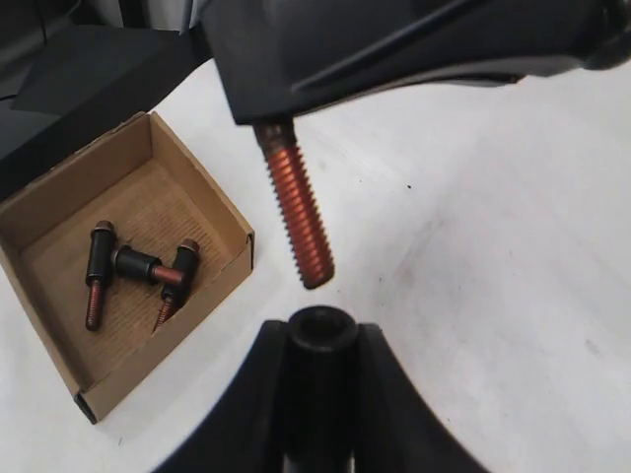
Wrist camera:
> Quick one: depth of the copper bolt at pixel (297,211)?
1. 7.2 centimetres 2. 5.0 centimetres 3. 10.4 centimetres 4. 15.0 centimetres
3. 10.4 centimetres
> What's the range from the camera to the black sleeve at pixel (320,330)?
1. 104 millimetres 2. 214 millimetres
1. 104 millimetres
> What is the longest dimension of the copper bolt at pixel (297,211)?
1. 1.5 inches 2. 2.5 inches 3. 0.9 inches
1. 1.5 inches
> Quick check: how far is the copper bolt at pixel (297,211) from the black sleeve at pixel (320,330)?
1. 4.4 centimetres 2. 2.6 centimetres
2. 2.6 centimetres
